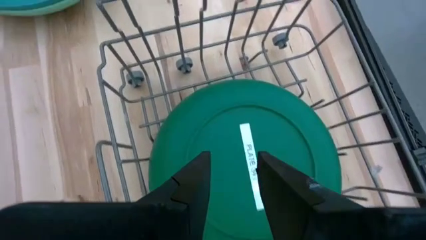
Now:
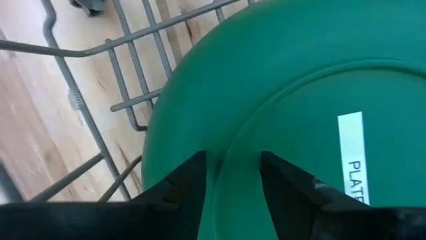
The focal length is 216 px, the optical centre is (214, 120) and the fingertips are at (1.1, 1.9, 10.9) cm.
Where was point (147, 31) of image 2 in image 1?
[161, 94]
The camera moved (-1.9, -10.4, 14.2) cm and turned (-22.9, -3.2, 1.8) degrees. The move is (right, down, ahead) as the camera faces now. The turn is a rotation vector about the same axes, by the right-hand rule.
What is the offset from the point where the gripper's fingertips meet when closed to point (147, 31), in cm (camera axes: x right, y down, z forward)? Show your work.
In image 1: (161, 94)
Lens distortion: small
Corrected for the turn = (161, 94) rotated by (22.9, 3.2, -1.8) degrees = (165, -1)
Parallax in y = -1 - 31 = -32 px
Pixels from centre = -1 - 120 = -121 px
Depth = (focal length × move down - pixels from centre × move ahead) / parallax = (216 × (-10.4) - (-121) × 14.2) / (-32) = (-2246.4 - (-1718.2)) / (-32) = -528.2 / (-32) = 16.5 cm
Right of the camera ≈ -5.2 cm
Down from the camera ≈ -7.0 cm
From the fingertips = (right, down, depth) - fingertips = (-5.2, -7.0, 16.5) - (1.1, 1.9, 10.9) = (-6.3, -8.9, 5.6) cm
Would the fingertips close on that exact spot? no
